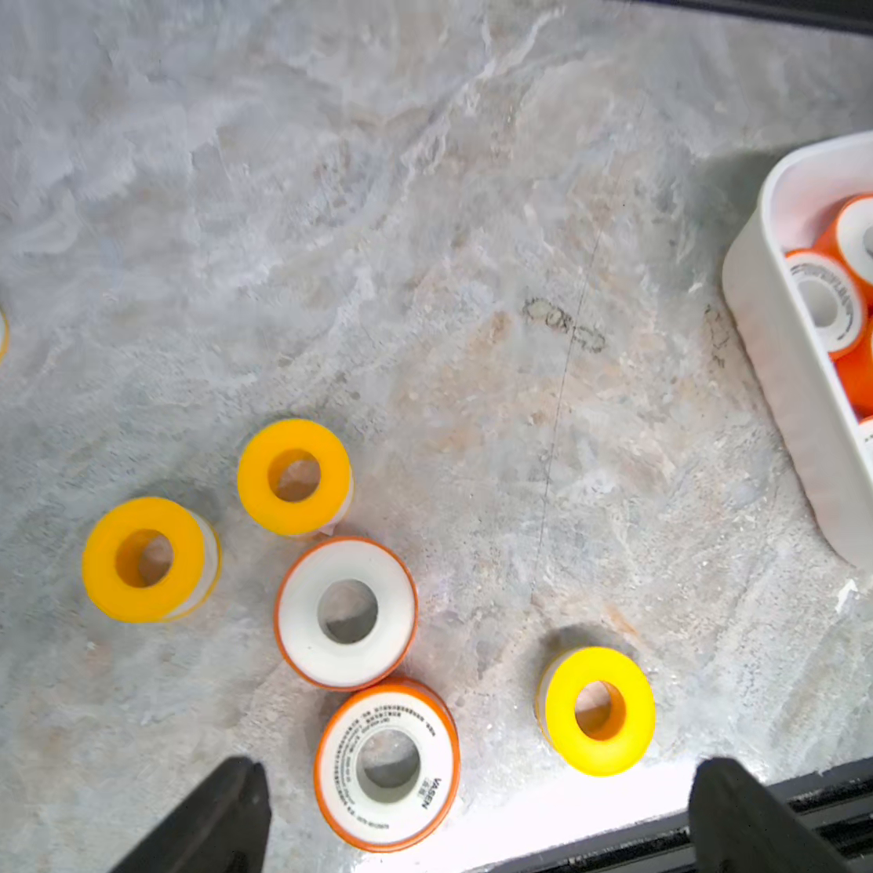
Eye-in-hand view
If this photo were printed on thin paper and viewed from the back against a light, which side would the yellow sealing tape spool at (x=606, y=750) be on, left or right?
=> left
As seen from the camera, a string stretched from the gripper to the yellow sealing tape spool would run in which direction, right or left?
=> right
